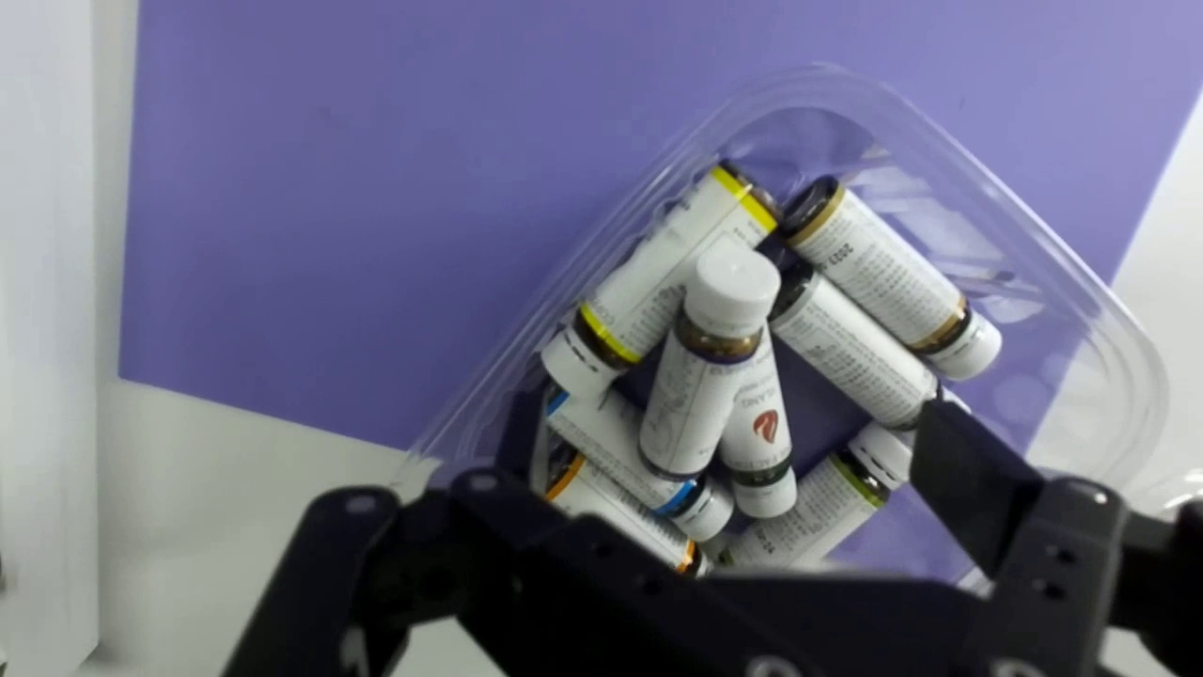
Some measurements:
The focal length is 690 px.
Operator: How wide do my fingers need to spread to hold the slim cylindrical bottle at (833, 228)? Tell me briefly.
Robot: Edge to edge, the slim cylindrical bottle at (833, 228) spans 2.3 centimeters.
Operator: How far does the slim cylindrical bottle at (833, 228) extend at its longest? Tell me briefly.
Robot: Measured along its longest side, the slim cylindrical bottle at (833, 228) is about 8.1 centimeters.
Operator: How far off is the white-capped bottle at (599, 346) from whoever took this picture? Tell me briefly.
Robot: The z-distance from the camera to the white-capped bottle at (599, 346) is 19.5 centimeters.
